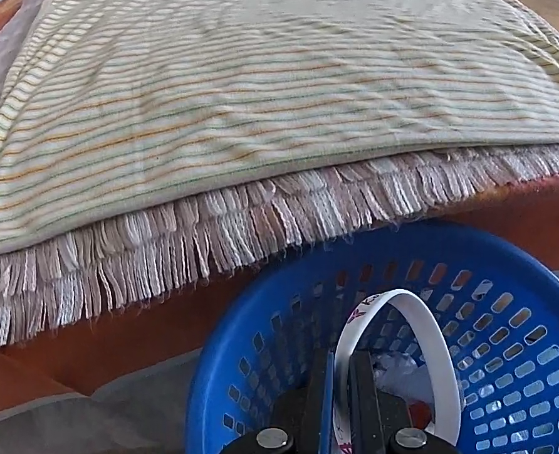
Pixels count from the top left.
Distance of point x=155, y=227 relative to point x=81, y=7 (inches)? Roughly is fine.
~12 in

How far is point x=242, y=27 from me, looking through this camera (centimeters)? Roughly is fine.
~26 cm

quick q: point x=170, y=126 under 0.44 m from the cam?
Yes

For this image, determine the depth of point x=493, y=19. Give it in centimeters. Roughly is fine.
~32 cm

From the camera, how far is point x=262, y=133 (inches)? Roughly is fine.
~7 in

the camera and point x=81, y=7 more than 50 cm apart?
No

